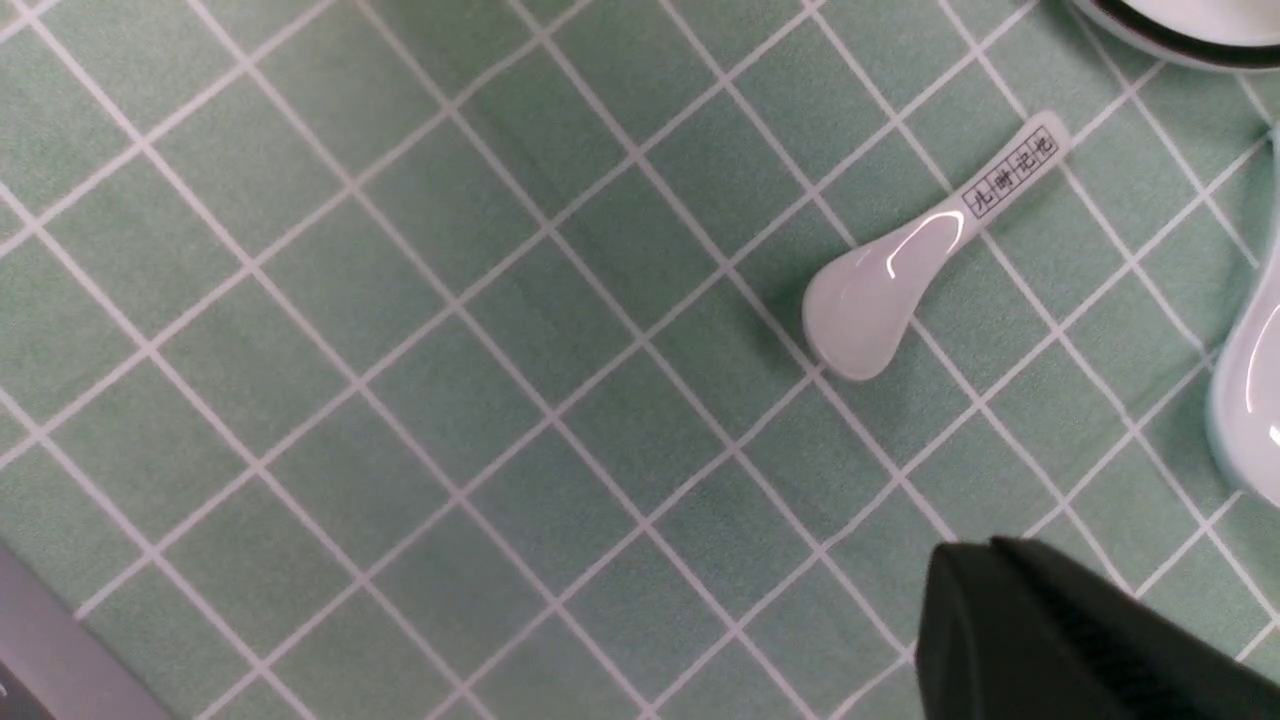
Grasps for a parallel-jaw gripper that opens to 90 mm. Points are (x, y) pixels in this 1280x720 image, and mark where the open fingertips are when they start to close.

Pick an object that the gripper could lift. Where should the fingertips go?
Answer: [[890, 191], [965, 284]]

